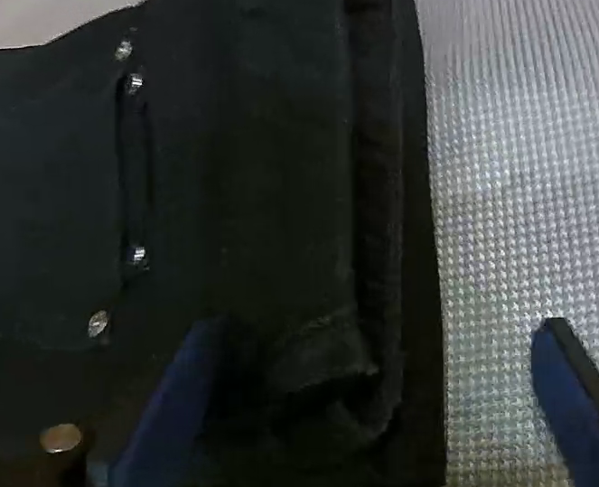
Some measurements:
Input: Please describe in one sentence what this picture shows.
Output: A close-up view shows a folded black garment with metal rivets and a button, next to a light grey textured fabric, with two dark blue gripper fingers at the lower part of the image.
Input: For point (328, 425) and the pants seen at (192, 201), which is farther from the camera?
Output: In terms of distance to the camera, between point (328, 425) and the pants seen at (192, 201) the larger belongs to the pants seen at (192, 201).
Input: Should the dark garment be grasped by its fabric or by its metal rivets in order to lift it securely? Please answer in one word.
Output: Fabric
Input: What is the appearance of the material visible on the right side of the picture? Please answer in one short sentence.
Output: It is a light grey material with a fine, bumpy, woven-looking texture.
